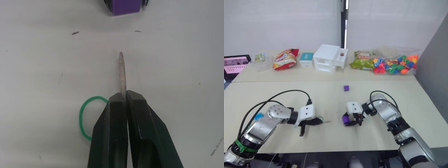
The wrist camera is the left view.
[request] Pixel x=141, y=100 is how far from the camera, in centimetres? A rough figure will do. Number only.
[reply] 8
[request] What is the distance between the camera and pixel x=129, y=46, in centimetres? A rough figure will do. Number only.
[reply] 13
[request] How far does pixel x=75, y=108 sit from pixel x=97, y=131, in centimetres? A rough figure will do. Number only.
[reply] 5
[request] Need depth of pixel x=97, y=131 from the camera. Measure in centimetres. A rough figure will do. Number only.
[reply] 6
